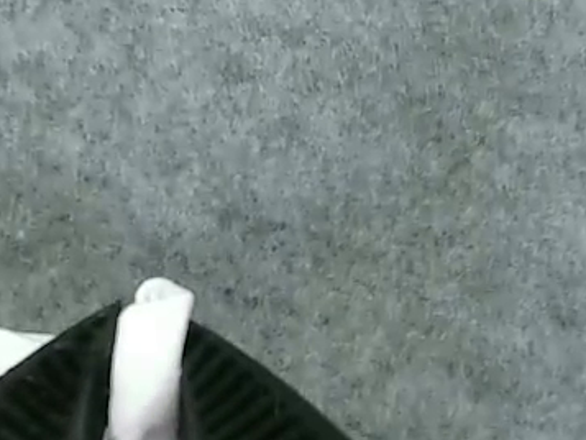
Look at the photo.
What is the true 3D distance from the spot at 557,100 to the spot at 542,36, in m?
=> 0.018 meters
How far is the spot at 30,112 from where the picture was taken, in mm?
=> 166 millimeters
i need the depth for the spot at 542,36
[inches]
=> 8.3 inches
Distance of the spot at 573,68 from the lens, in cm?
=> 21.3 centimeters
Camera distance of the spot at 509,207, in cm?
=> 20.3 centimeters
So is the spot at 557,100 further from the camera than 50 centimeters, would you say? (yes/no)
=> no
